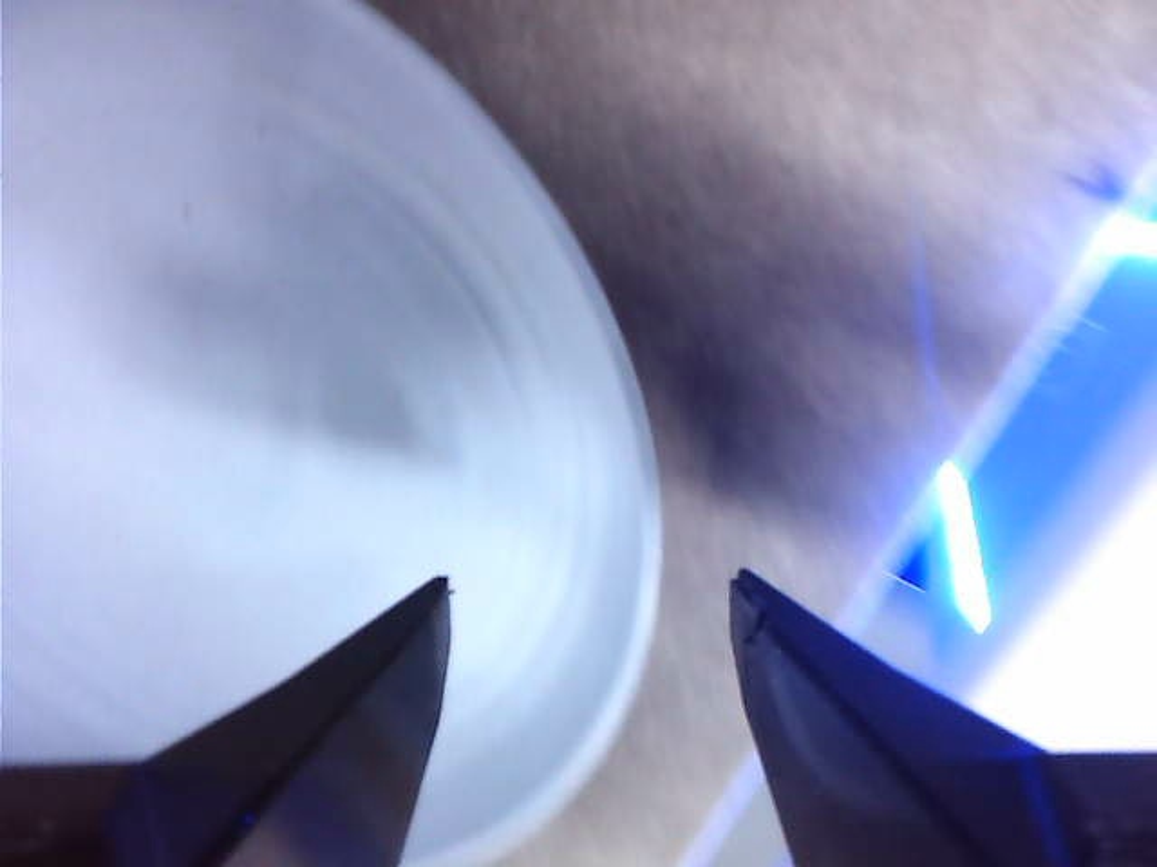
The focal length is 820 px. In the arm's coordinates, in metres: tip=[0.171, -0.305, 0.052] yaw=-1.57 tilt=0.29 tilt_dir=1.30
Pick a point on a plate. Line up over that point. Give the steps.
Plate: at (319, 374)
Where the gripper would land: (648, 541)
Offset right in the image ≈ -0.068 m
Offset up in the image ≈ 0.028 m
Image right, in the arm's axes = (cos(yaw), sin(yaw)) = (cos(-1.57), sin(-1.57)) = (0.001, -1.000)
Image up, in the arm's axes = (-sin(yaw), cos(yaw)) = (1.000, 0.001)
Move = offset right × image right + offset up × image up = -0.068 × (0.001, -1.000) + 0.028 × (1.000, 0.001) = (0.028, 0.068) m
Goal = tip + move = (0.171, -0.305) + (0.028, 0.068) = (0.199, -0.237) m
Length of the move = √(0.028² + 0.068²) = 0.074 m
Lined up before moving (within 0.02 m)? 0.074 ≥ 0.02, so no
